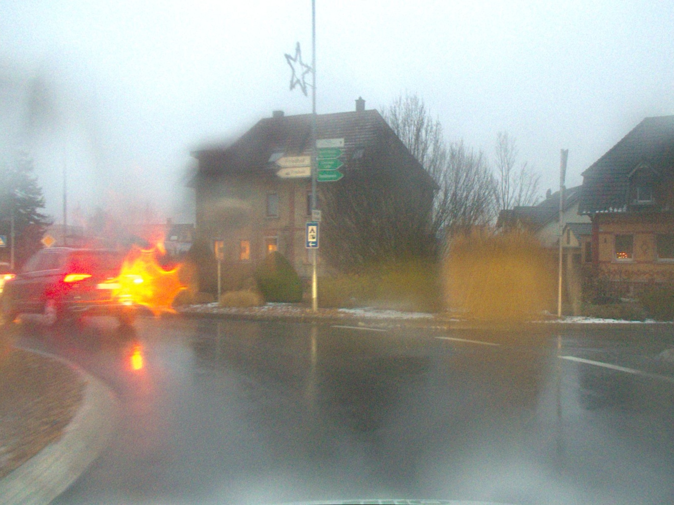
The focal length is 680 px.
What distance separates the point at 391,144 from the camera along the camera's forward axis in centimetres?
2398

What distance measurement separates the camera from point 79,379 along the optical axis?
714cm

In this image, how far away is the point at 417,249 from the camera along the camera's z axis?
77.0 feet

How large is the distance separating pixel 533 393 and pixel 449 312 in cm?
355

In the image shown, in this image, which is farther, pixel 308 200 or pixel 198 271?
pixel 198 271

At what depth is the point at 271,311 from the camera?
17.8m

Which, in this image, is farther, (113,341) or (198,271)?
(198,271)

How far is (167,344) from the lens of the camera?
20845 millimetres

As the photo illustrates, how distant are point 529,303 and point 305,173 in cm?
648

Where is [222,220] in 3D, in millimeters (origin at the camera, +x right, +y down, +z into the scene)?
(-3680, -971, 21991)

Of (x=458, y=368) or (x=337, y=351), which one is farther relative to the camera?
(x=337, y=351)

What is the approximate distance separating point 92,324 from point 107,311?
360 millimetres

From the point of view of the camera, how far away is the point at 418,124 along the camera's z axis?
24.9 meters

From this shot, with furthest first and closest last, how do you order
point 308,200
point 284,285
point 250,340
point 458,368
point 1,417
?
point 284,285 → point 250,340 → point 308,200 → point 458,368 → point 1,417

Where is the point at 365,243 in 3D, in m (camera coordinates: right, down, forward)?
(1.01, -0.31, 24.30)

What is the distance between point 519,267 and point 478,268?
993 mm

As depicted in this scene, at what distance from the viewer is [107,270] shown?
1414 cm

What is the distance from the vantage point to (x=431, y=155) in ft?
79.1

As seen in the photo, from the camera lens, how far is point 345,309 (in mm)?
17864

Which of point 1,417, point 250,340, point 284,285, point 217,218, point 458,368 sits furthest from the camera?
point 284,285

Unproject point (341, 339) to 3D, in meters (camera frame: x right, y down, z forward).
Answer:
(0.14, 2.42, 19.88)

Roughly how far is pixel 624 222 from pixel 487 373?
23888 mm

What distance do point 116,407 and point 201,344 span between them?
1996 centimetres
